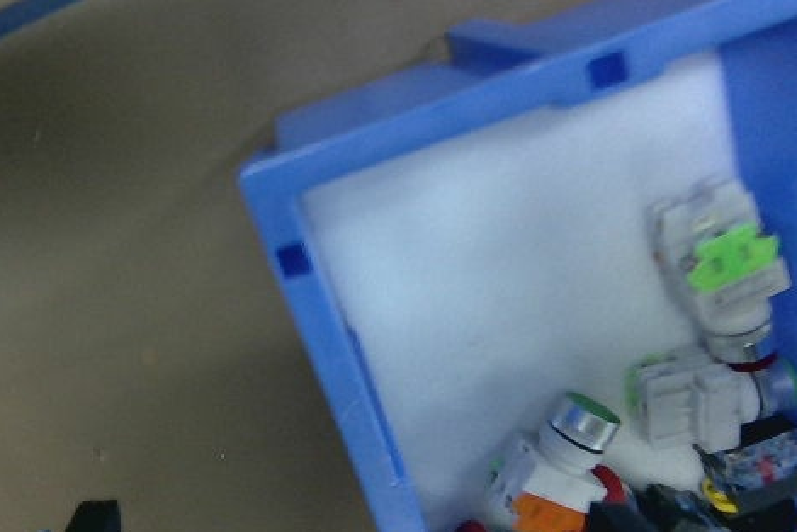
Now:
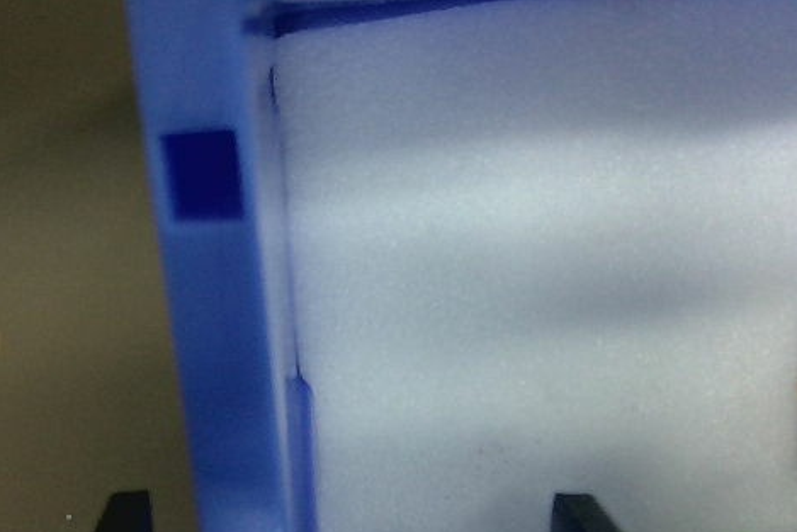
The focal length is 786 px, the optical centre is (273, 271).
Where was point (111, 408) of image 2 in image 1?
[232, 379]
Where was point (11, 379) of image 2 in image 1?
[165, 378]
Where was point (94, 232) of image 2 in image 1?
[195, 273]
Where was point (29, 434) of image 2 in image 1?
[185, 409]
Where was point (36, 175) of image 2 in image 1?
[151, 249]
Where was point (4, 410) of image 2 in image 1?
[165, 398]
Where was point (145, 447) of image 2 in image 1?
[259, 398]
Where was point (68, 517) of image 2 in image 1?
[222, 455]
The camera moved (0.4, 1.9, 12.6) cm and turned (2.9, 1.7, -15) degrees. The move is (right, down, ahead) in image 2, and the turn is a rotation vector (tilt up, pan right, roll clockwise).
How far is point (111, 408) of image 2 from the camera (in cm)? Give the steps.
Same point in image 1: (232, 379)
Lens distortion: small
Without the rotation = (232, 379) rotated by (-2.9, -1.7, 15) degrees = (176, 402)
Disparity in x = 176 − 111 = 65 px
Pixels from centre = 176 − 273 = -97 px
Depth = (focal length × move right − pixels from centre × move ahead) / disparity = (786 × 0.4 − (-97) × 12.6) / 65 = (314.4 − (-1222.2)) / 65 = 1536.6 / 65 = 23.6 cm
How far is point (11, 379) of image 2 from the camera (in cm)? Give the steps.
Same point in image 1: (165, 378)
Lens distortion: small
Without the rotation = (165, 378) rotated by (-2.9, -1.7, 15) degrees = (111, 384)
Disparity in x = 111 − 11 = 100 px
Pixels from centre = 111 − 273 = -162 px
Depth = (focal length × move right − pixels from centre × move ahead) / disparity = (786 × 0.4 − (-162) × 12.6) / 100 = (314.4 − (-2041.2)) / 100 = 2355.6 / 100 = 23.6 cm
